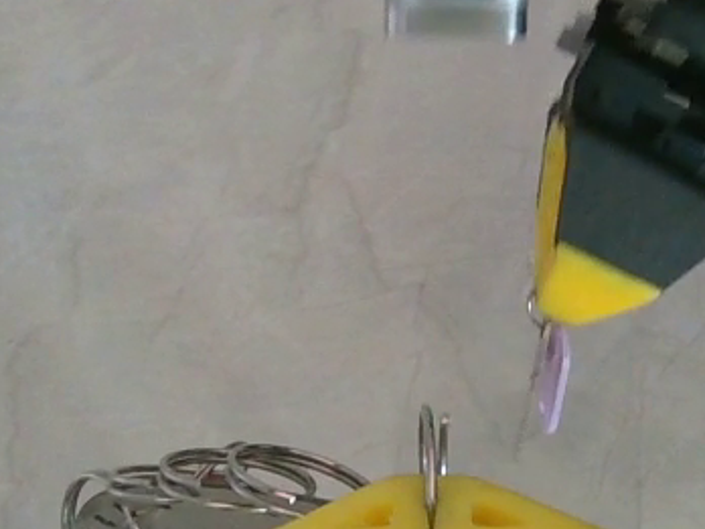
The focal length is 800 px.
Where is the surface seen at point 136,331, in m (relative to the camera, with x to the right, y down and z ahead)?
(-0.098, 0.030, 0.378)

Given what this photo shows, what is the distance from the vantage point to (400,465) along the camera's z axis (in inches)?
13.07

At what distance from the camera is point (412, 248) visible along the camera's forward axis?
1.302 feet

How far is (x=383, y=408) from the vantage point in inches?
13.68

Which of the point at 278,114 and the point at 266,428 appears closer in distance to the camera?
the point at 266,428

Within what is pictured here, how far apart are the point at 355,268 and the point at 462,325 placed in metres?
0.061

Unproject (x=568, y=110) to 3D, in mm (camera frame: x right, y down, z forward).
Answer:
(64, -45, 228)

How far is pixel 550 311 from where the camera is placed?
25.8 cm

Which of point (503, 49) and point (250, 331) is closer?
point (250, 331)

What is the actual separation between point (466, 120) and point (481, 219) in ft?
0.242

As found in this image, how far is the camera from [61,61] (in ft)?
1.623

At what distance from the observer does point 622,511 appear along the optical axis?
0.314 m

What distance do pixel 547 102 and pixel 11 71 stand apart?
0.322 metres

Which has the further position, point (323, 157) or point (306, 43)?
point (306, 43)

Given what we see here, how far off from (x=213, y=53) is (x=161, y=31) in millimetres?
43

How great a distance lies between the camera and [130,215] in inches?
16.51

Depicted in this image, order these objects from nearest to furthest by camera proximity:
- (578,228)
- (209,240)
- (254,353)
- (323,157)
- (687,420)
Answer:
(578,228)
(687,420)
(254,353)
(209,240)
(323,157)

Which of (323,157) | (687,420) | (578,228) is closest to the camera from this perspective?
(578,228)

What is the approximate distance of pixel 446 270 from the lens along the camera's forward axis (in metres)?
0.388

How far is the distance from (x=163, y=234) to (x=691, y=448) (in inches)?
10.57

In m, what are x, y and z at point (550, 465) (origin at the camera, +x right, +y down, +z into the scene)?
(0.082, 0.083, 0.326)

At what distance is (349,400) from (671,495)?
0.139 metres

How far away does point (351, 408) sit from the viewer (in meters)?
0.348
